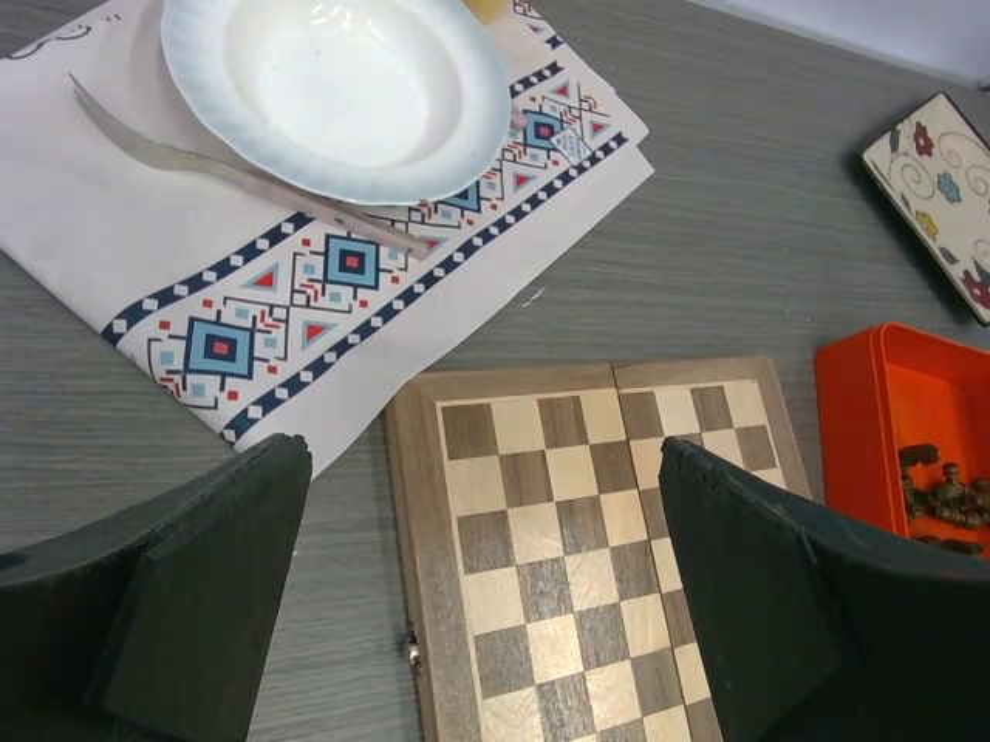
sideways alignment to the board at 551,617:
33 mm right
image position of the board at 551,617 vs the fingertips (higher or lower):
lower
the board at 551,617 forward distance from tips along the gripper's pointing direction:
26 mm
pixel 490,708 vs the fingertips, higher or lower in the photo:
lower
